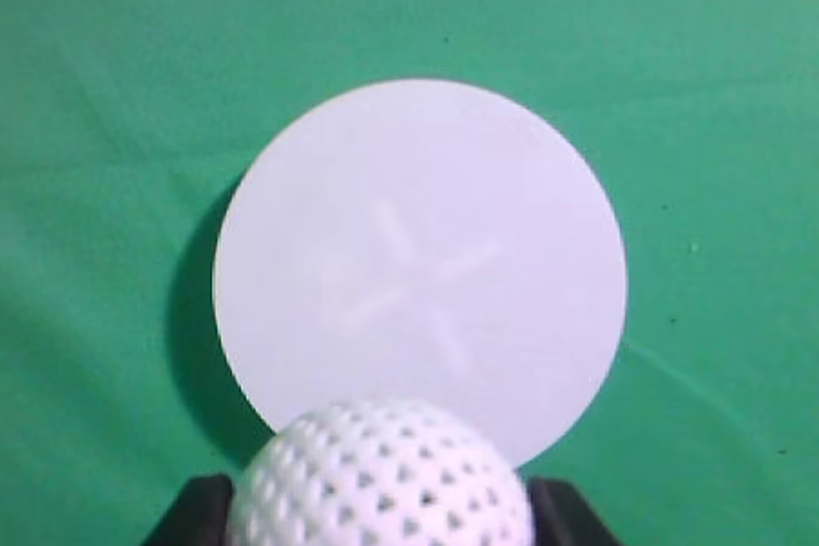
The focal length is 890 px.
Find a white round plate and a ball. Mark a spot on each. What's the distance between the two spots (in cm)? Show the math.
White round plate: at (419, 247), depth ≈ 26.0 cm
Ball: at (379, 534), depth ≈ 9.2 cm
Offset in the image plane ≈ 4.5 cm
Depth offset = 26.0 - 9.2 = 16.8 cm
Total distance = sqrt(offset in the image plane^2 + depth offset^2) = sqrt(4.5^2 + 16.8^2) = 17.4 cm
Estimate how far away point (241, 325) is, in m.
0.261
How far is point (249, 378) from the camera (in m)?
0.260
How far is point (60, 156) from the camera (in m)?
0.288
